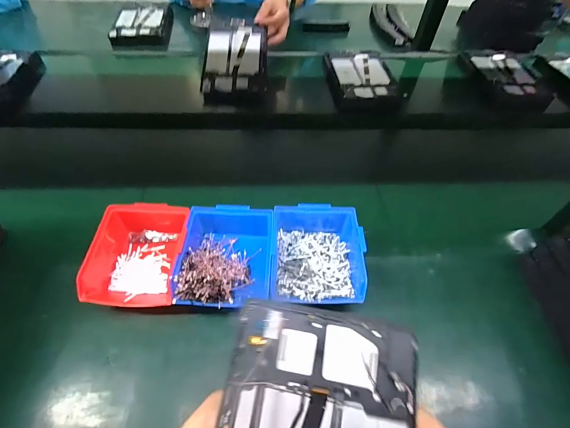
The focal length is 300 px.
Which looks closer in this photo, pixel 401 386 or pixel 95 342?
pixel 401 386

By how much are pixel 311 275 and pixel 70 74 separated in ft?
3.022

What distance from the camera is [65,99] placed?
87.6 centimetres

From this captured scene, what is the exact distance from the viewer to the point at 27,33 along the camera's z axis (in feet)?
3.345

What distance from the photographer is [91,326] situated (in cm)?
40.1

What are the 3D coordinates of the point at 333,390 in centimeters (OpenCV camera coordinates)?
(3.9, 14.2, 24.6)

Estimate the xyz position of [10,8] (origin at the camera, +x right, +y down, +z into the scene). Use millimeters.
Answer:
(-861, -646, 957)

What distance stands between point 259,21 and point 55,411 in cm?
87.5

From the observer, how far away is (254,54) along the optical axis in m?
0.769

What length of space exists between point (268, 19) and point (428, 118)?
0.573 meters

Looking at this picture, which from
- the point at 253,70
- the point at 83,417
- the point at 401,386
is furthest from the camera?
the point at 253,70

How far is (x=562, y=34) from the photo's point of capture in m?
1.253

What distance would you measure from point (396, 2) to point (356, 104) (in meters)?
0.608

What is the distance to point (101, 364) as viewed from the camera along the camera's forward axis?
0.378m

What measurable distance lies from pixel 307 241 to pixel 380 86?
499 mm

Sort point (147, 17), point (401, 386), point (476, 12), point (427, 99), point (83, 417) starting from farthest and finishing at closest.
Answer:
point (427, 99) > point (476, 12) > point (147, 17) > point (83, 417) > point (401, 386)

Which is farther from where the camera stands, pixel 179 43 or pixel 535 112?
pixel 179 43

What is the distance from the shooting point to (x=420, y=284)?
1.478 feet

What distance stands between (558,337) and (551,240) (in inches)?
5.03

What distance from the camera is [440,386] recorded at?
371 mm

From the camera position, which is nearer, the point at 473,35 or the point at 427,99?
the point at 473,35

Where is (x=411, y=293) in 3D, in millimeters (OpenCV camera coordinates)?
(183, 115, 442)

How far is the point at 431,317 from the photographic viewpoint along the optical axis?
42.6cm
